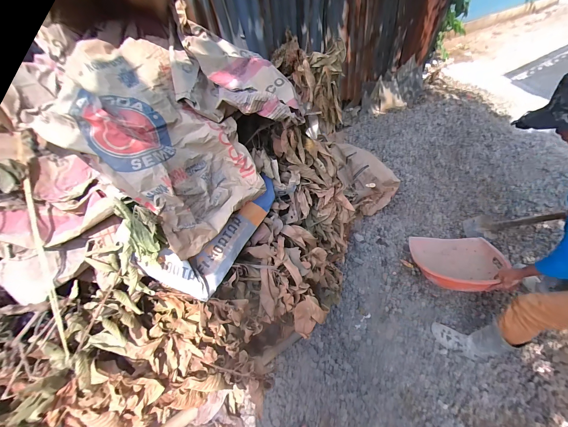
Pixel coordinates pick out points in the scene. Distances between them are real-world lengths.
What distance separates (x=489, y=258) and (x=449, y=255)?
0.556ft

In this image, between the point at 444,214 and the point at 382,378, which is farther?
the point at 444,214

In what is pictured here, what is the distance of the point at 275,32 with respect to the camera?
1569mm

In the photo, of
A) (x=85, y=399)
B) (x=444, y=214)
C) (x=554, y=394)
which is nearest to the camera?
(x=85, y=399)

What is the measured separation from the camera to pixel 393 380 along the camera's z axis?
4.022 feet

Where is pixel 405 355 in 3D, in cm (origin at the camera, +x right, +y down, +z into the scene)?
(61.8, 72.2, 126.2)

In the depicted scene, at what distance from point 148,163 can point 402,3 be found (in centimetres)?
247.4

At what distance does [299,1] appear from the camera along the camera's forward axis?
156.7 cm

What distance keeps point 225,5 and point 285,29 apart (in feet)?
1.373

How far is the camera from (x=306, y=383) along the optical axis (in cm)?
114.4

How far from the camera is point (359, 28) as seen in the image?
1887 millimetres

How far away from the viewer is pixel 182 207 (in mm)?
606

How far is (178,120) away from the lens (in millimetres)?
692

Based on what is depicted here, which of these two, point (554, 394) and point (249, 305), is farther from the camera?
point (554, 394)

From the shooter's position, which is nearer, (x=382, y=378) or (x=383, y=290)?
(x=382, y=378)

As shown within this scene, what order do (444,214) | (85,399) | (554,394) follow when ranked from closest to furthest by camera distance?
1. (85,399)
2. (554,394)
3. (444,214)

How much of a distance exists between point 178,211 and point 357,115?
221.7 centimetres

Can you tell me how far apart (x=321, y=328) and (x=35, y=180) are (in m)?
1.265

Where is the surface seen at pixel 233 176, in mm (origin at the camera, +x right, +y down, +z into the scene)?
(-155, -113, 765)

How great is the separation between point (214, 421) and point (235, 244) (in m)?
0.853

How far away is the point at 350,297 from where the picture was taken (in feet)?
4.634

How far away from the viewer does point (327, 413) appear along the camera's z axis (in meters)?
1.121

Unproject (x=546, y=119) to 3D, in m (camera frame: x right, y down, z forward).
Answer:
(0.849, -0.306, 0.806)
